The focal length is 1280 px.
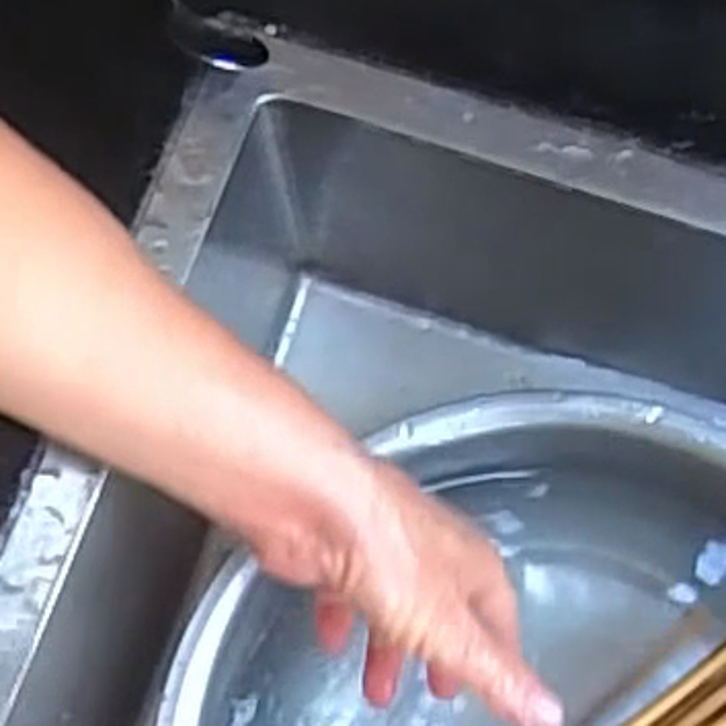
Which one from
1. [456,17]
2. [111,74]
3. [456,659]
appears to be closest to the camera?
[456,659]

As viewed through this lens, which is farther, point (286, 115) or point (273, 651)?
point (273, 651)

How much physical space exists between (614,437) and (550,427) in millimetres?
29

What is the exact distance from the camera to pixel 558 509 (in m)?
0.62

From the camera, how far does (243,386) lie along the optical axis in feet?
1.39

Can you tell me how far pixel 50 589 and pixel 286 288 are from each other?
27.4 centimetres

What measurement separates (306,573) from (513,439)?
0.17 m

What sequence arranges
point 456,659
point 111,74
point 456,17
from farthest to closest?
point 456,17 → point 111,74 → point 456,659

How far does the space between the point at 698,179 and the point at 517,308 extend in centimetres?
17.8

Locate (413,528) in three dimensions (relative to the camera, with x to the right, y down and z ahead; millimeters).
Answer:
(18, 57, 446)

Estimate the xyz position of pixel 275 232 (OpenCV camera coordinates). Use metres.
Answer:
(-0.043, -0.065, 0.642)

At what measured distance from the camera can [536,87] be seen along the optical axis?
1.825 feet

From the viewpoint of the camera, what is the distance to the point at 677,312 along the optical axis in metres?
0.59

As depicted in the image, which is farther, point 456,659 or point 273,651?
point 273,651

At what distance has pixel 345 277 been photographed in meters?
0.68

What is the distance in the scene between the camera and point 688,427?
566 mm

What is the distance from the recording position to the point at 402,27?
1.855 feet

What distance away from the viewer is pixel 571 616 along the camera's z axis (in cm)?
62.5

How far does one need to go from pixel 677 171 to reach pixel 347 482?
180 mm

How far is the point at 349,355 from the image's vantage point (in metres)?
0.71

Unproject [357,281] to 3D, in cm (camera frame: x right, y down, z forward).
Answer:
(-0.2, -4.3, 67.9)

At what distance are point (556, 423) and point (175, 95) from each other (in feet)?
0.73
